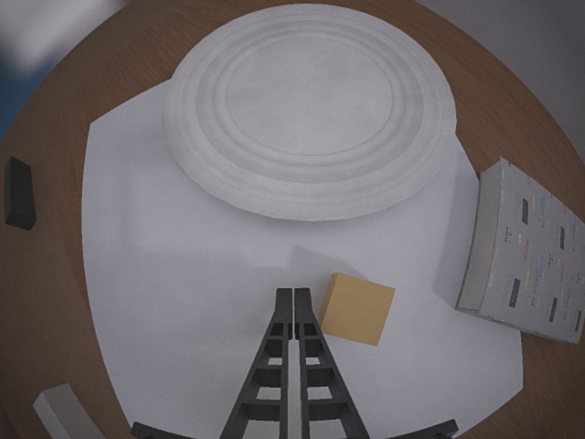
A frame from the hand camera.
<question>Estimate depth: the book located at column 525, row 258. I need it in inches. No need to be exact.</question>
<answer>The depth is 5 inches.</answer>
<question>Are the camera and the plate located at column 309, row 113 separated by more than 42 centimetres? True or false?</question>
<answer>false</answer>
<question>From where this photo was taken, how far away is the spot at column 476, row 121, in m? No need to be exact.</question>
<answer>About 0.18 metres from the camera.</answer>
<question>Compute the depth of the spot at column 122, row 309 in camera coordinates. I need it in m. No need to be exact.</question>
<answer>I'd estimate 0.16 metres.</answer>
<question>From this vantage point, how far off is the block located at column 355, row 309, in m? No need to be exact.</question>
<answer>0.12 metres.</answer>
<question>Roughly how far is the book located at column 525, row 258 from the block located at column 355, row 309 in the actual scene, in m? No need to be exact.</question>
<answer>0.14 metres or so.</answer>
